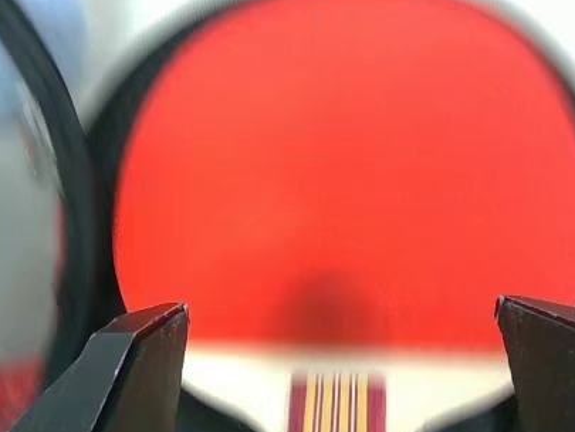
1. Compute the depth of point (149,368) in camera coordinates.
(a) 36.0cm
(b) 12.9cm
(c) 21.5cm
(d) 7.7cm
d
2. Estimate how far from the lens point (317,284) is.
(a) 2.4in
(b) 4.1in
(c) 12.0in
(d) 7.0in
d
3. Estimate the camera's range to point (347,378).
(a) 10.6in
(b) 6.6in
b
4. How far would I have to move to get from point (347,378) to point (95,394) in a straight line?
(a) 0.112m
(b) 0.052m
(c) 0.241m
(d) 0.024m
a
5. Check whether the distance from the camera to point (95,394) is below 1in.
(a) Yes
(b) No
b
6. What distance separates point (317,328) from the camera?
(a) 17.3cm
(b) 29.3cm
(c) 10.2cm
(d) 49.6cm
a
